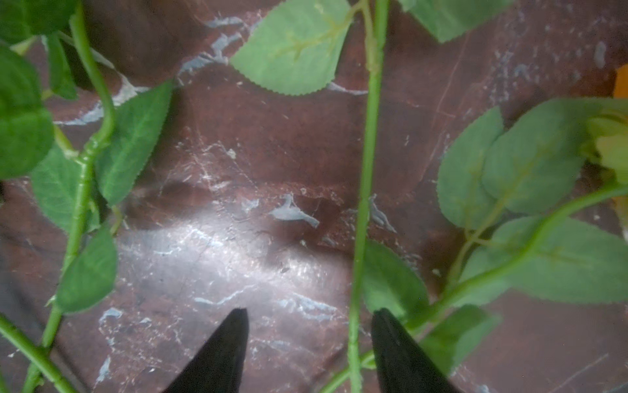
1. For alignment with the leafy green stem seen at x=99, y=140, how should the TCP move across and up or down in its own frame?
0.092 m to the left, then 0.064 m up
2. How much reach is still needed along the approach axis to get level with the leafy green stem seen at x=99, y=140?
0.032 m
